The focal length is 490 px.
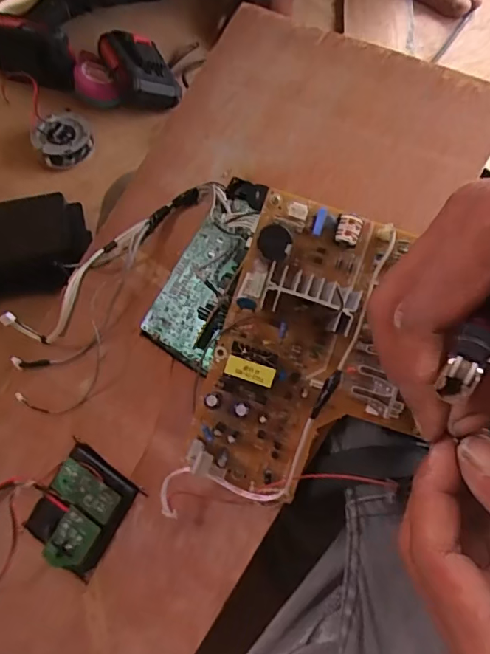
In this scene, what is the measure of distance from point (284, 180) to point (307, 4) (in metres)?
0.492

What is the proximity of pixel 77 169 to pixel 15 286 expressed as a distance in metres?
0.180

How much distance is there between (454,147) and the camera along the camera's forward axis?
1.158 ft

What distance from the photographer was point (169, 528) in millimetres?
355

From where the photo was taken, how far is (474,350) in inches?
6.44

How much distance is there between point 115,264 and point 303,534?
0.888 feet

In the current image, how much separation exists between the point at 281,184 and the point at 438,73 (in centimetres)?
13.9

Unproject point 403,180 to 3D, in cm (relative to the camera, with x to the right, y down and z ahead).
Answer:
(11.7, -10.8, 36.4)

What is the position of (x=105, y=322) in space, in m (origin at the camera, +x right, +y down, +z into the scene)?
(-0.112, -0.004, 0.398)

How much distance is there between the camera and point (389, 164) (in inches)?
14.42

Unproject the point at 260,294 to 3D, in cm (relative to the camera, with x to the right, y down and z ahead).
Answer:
(1.0, -2.1, 32.7)

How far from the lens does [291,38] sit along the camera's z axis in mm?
404

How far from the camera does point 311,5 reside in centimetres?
72.3

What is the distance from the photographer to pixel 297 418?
0.329m

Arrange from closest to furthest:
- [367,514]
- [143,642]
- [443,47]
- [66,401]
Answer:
[367,514] < [143,642] < [66,401] < [443,47]

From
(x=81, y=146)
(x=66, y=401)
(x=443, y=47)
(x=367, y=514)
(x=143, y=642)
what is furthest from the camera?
(x=443, y=47)

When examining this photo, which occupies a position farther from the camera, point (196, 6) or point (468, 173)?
point (196, 6)

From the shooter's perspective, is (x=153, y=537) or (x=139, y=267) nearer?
(x=153, y=537)

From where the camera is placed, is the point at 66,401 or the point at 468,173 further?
the point at 66,401

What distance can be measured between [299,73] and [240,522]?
344mm

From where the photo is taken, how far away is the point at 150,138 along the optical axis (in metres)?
0.624

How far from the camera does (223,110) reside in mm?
413

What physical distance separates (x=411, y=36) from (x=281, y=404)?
62.5 cm
